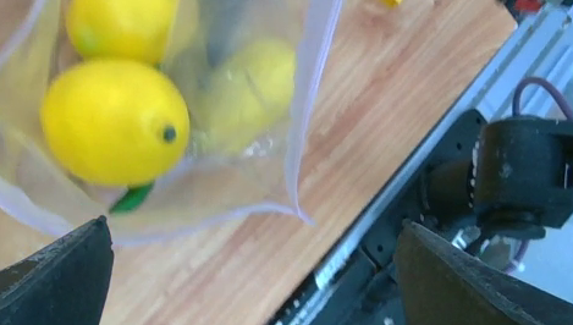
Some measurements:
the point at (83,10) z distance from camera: 272 mm
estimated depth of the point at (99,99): 256 mm
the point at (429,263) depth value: 123 mm
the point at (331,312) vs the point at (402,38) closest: the point at (331,312)
